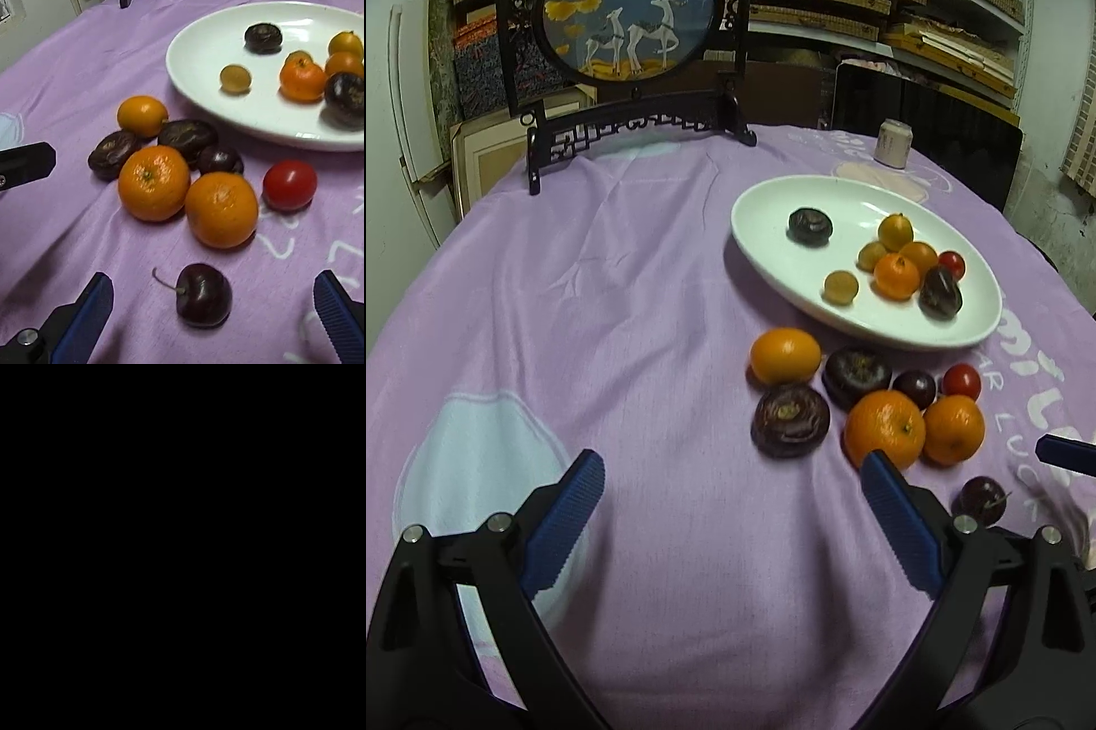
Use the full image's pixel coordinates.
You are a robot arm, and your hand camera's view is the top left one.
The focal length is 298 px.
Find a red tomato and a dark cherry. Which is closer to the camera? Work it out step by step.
Red tomato: pixel (290, 184), depth ≈ 16.2 cm
Dark cherry: pixel (204, 295), depth ≈ 12.7 cm
Compare the depths: 12.7 < 16.2
Closer: dark cherry
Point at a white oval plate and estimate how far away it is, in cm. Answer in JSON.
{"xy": [201, 65], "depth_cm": 26.6}
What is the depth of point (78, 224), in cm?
18.2
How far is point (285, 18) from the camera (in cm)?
30.6
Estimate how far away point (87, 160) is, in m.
0.219
